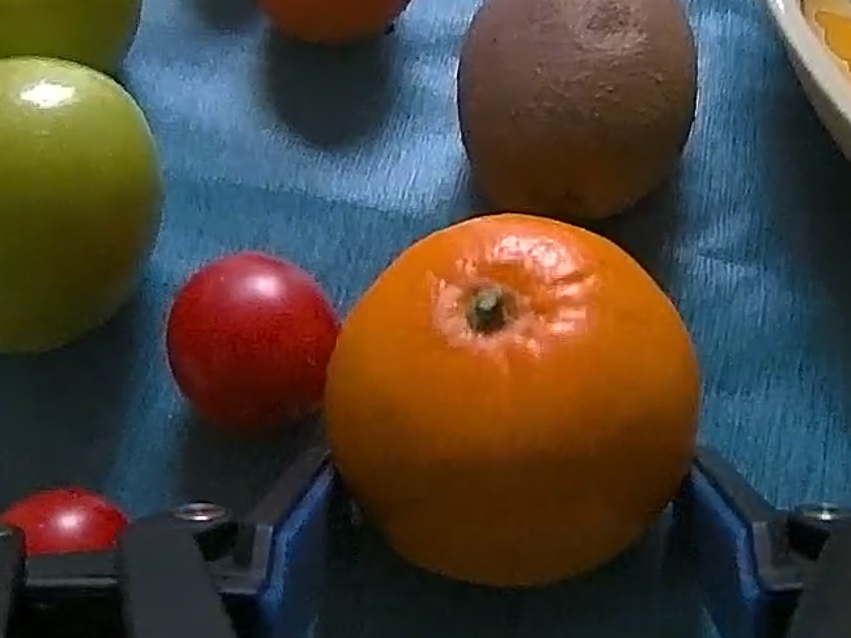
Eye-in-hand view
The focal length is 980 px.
Were the photo printed and hung upside down on a wall, which of the kiwi or the big orange seen at (512, 388) would be seen nearer the ceiling?
The big orange.
If the camera focused exactly on the kiwi, would the big orange seen at (512, 388) be blurred because it lies in front of the focus or behind the focus?
In front of the focus.
If a printed copy of the photo were rotated by 180 degrees once, where would the kiwi be, right or left?
Left.
If the photo were flipped vertically, which side would the kiwi be on, right or left?
Right.
